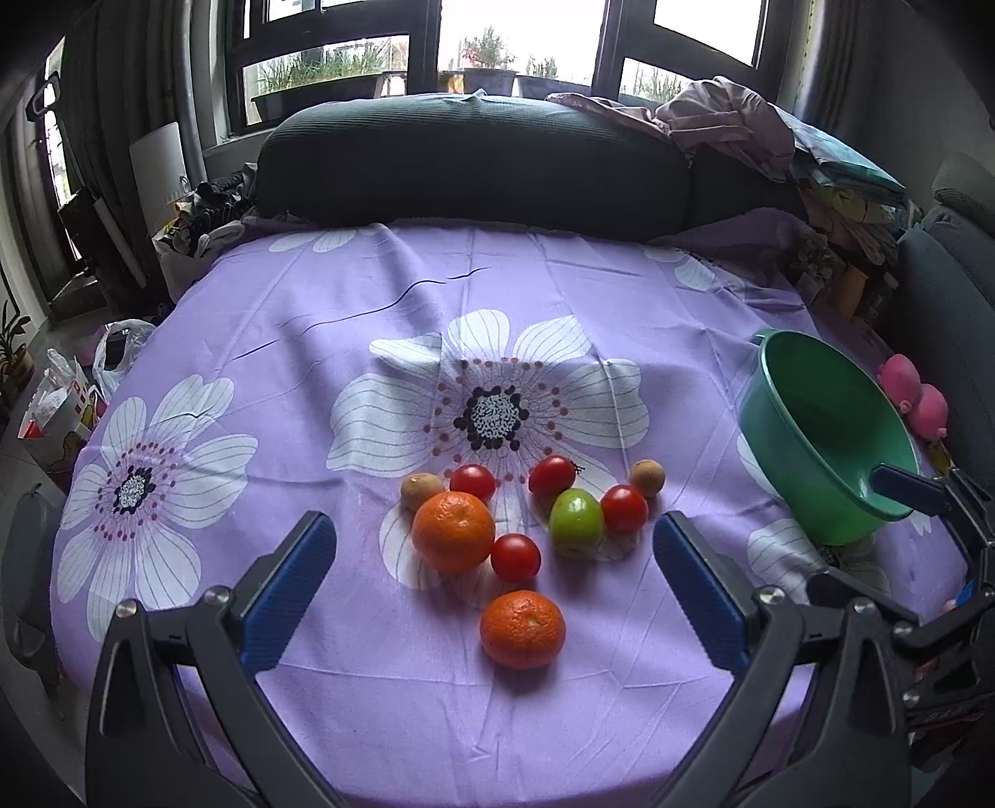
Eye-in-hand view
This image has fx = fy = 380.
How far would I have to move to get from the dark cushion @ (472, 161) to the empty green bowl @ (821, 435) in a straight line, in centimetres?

58.6 centimetres or so.

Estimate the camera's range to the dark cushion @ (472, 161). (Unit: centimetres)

That's 49.4 centimetres.

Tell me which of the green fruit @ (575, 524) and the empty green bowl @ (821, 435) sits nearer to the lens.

The green fruit is closer to the camera.

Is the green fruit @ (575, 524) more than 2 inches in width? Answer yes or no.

no

